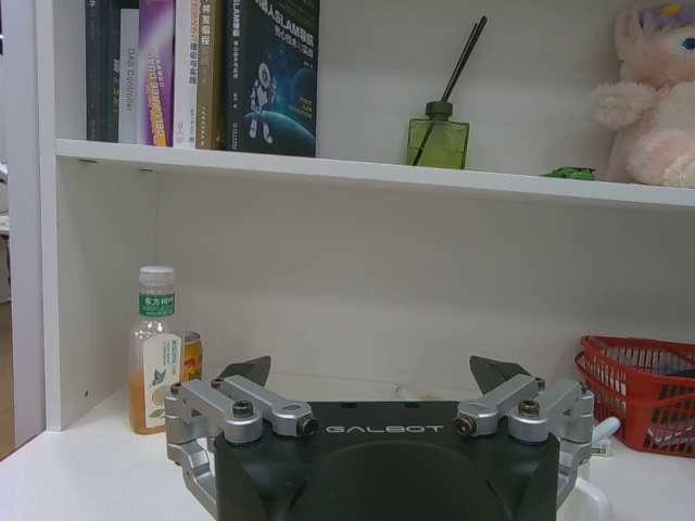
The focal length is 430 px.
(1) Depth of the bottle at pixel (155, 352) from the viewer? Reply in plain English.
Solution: In this image, the depth of the bottle at pixel (155, 352) is roughly 50.6 centimeters.
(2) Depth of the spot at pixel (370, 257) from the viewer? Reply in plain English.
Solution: In this image, the depth of the spot at pixel (370, 257) is roughly 70.5 centimeters.
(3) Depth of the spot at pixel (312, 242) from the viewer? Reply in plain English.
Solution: In this image, the depth of the spot at pixel (312, 242) is roughly 70.5 centimeters.
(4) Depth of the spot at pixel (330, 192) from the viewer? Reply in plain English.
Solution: In this image, the depth of the spot at pixel (330, 192) is roughly 69.2 centimeters.
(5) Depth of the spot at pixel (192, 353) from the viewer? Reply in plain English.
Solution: In this image, the depth of the spot at pixel (192, 353) is roughly 59.7 centimeters.
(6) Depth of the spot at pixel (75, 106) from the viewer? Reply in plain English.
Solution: In this image, the depth of the spot at pixel (75, 106) is roughly 48.7 centimeters.
